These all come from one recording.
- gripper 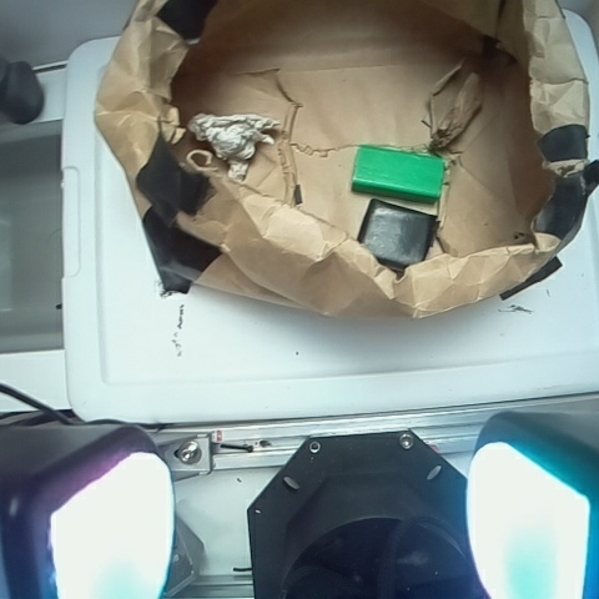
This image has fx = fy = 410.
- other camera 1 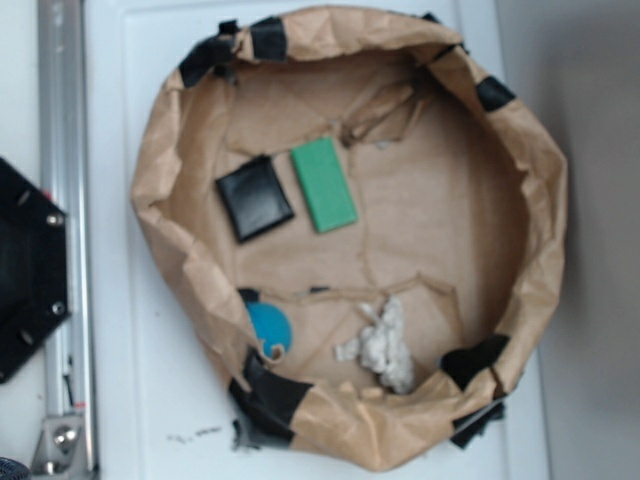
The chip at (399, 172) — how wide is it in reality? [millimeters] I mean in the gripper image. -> 33
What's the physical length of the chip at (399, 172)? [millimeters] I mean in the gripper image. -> 62
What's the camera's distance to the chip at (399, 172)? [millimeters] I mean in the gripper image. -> 281
